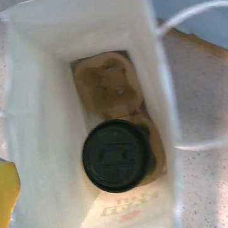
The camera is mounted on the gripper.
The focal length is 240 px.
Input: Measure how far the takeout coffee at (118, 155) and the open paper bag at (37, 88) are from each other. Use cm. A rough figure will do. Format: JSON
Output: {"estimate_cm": 12}
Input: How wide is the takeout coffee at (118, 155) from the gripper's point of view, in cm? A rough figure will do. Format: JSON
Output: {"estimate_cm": 8}
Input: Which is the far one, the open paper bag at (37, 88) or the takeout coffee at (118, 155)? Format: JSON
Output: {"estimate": "takeout coffee"}
